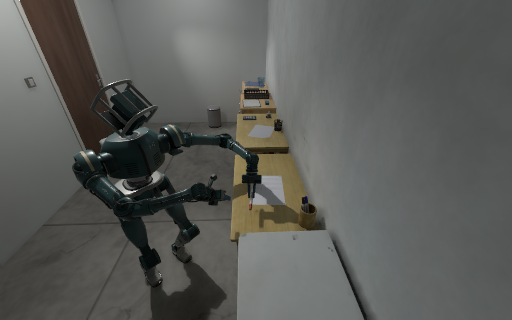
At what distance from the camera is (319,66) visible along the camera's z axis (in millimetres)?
1156

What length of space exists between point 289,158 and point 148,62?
3349mm

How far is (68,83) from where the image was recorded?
2480 mm

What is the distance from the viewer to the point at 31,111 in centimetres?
204.1

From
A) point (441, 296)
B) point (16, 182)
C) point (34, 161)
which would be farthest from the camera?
point (34, 161)

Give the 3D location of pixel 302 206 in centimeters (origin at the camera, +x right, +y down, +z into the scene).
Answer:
(24.7, 24.7, 117.4)

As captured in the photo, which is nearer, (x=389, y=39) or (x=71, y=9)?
(x=389, y=39)

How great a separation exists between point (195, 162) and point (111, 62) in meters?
1.98

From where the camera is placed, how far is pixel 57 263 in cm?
179.4

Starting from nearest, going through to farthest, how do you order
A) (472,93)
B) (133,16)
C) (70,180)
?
(472,93) → (70,180) → (133,16)

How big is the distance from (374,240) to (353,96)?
1.625 feet

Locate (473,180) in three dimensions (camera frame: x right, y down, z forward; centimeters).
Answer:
(38.0, 3.6, 38.6)

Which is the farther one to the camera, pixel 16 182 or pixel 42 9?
pixel 42 9

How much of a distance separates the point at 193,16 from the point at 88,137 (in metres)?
2.37

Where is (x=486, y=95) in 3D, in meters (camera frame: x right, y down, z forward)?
(0.378, -0.106, 0.363)

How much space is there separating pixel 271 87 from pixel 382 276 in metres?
2.89

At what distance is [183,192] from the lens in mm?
926

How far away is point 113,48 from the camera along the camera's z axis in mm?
3352

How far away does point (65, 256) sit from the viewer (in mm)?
1848

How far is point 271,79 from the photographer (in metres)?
3.16

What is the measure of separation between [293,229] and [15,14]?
9.505 ft

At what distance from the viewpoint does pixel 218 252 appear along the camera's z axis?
189.3cm

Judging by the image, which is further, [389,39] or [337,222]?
[337,222]
